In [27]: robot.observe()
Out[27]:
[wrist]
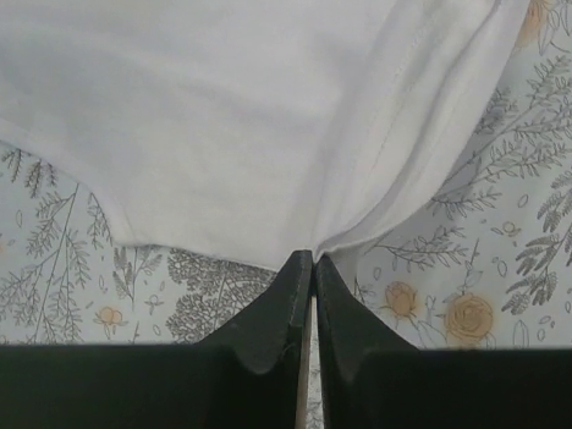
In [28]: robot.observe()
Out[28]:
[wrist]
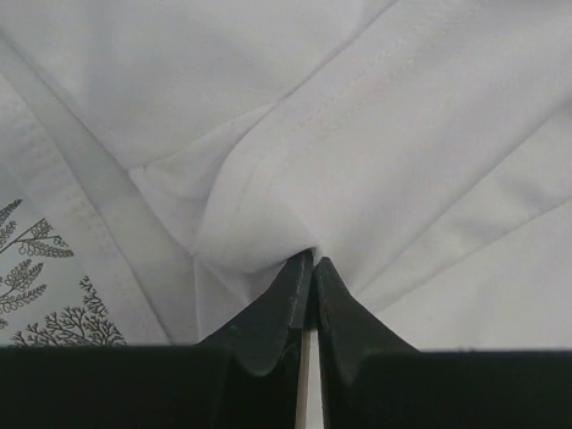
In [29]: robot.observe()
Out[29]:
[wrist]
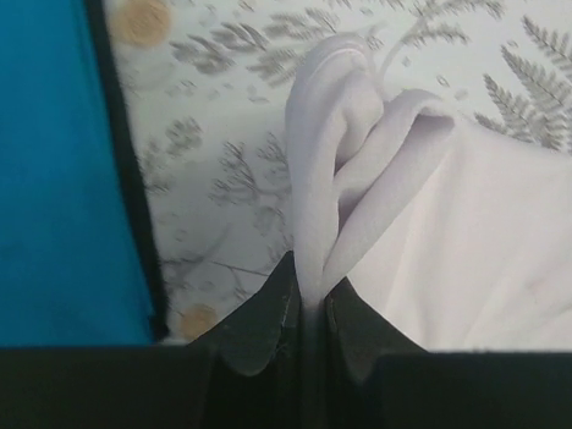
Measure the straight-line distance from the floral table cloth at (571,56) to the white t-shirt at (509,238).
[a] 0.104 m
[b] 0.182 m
[a] 0.104 m
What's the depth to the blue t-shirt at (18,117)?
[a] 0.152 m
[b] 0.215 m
[b] 0.215 m
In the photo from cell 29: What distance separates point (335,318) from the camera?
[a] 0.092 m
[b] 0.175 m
[a] 0.092 m
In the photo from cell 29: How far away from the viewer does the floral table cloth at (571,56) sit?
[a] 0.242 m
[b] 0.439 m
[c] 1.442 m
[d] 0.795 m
[a] 0.242 m
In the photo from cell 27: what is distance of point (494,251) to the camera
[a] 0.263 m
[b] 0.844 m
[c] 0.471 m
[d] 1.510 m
[a] 0.263 m
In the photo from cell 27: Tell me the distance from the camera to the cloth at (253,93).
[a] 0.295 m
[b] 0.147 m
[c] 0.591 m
[a] 0.295 m
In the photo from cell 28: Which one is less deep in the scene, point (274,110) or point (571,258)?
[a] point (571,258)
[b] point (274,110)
[b] point (274,110)
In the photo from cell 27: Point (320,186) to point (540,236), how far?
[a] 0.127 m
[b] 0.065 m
[a] 0.127 m
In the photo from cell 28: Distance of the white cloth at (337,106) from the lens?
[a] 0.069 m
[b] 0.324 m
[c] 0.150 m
[c] 0.150 m
